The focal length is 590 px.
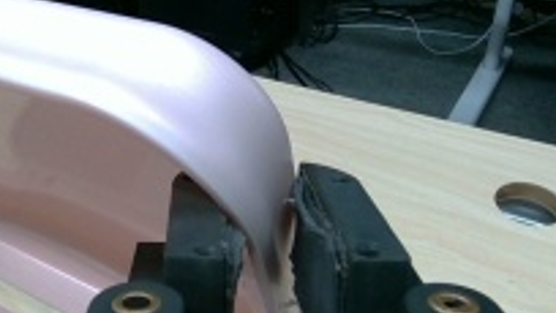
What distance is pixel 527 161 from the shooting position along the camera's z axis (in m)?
0.516

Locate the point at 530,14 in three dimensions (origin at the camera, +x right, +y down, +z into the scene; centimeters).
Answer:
(72.8, -41.3, 183.5)

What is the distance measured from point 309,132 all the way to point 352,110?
0.055 m

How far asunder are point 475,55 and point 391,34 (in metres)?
0.284

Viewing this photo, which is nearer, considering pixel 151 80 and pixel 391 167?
pixel 151 80

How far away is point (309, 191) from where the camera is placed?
10.1cm

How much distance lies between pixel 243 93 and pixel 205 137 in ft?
0.039

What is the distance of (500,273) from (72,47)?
389 mm

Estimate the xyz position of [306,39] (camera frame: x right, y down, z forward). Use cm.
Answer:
(8.8, -38.5, 198.9)

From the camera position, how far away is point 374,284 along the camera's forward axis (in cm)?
7.7

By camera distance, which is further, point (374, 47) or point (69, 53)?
point (374, 47)

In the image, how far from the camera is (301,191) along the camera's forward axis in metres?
0.101

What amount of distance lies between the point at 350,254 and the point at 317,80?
5.772ft

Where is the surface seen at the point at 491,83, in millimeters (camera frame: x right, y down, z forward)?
(581, -201, 1713)

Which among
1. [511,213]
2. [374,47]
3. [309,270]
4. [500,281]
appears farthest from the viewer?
[374,47]

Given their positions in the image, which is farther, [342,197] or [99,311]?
[342,197]

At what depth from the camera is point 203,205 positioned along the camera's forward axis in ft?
0.301

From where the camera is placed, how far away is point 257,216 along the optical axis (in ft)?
0.314

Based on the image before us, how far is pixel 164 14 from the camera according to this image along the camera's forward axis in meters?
1.712

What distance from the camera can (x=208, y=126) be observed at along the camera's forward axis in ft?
0.296

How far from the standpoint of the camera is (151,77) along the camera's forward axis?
89 millimetres

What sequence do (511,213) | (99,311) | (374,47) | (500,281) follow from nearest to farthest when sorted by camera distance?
(99,311), (500,281), (511,213), (374,47)
